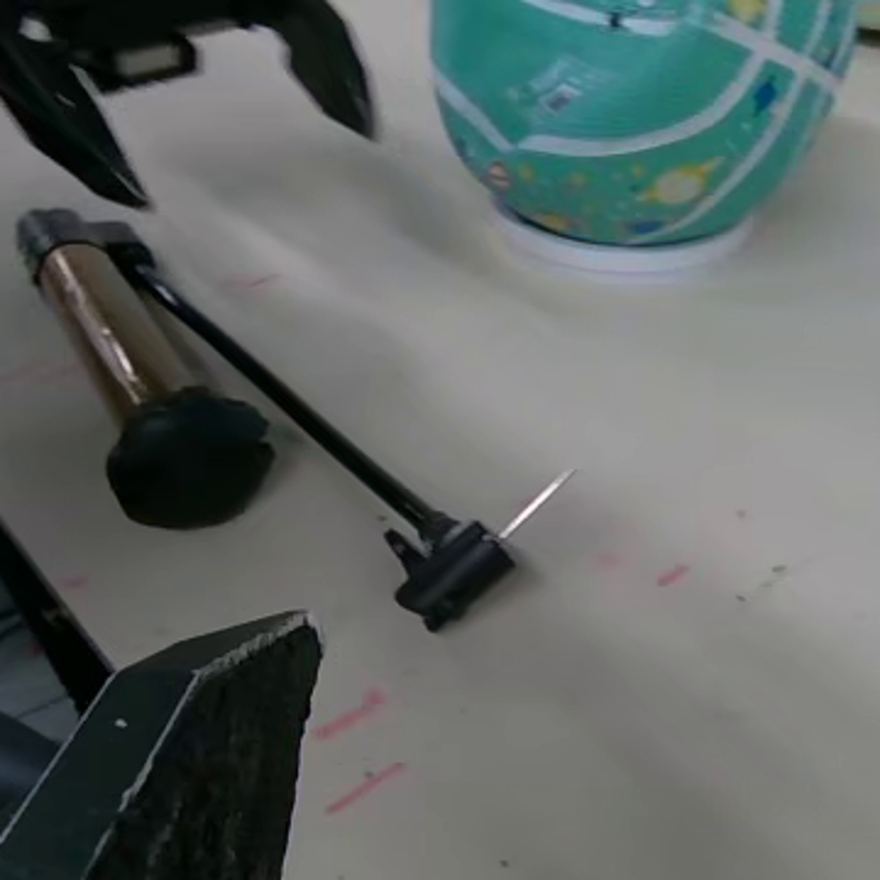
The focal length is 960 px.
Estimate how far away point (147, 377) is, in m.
0.30
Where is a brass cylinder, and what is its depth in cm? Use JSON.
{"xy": [130, 355], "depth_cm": 30.7}
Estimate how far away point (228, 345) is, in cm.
33.8
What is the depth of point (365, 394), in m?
0.34
